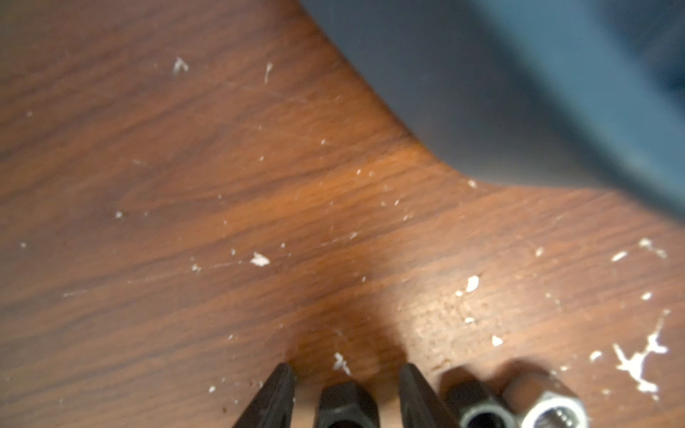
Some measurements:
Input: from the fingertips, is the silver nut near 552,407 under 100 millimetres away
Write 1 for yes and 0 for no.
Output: 1
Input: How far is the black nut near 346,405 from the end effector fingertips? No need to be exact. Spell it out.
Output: twelve millimetres
